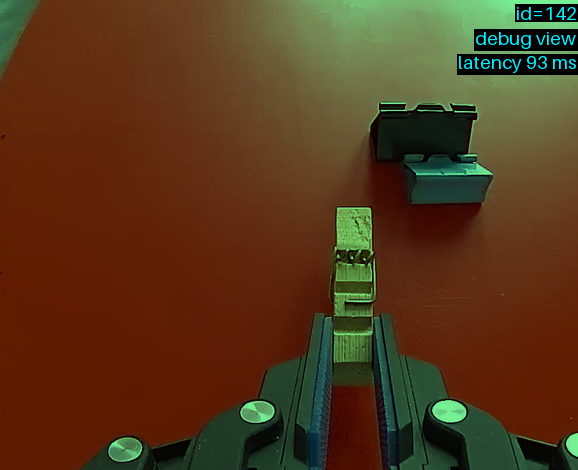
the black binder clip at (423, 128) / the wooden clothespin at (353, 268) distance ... 6.7 cm
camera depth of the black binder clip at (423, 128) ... 15.8 cm
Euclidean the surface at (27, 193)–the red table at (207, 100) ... 9.3 cm
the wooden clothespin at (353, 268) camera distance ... 12.9 cm
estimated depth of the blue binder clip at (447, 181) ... 15.2 cm
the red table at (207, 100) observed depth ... 18.7 cm
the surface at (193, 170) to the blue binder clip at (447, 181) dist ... 10.0 cm
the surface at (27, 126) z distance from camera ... 18.5 cm
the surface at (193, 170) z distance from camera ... 17.0 cm
